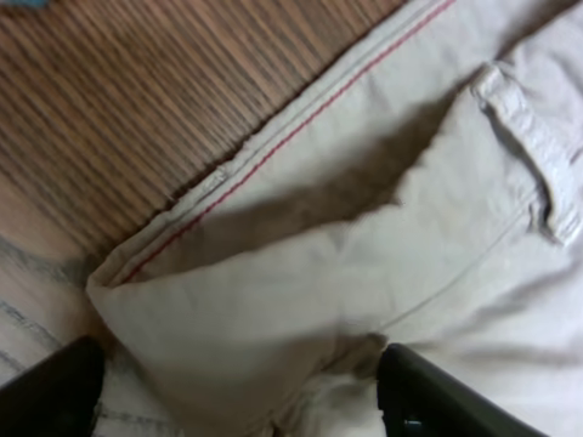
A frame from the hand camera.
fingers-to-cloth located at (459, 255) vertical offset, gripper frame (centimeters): up 1.4
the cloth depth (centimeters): 11.1
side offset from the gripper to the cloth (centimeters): right 6.2
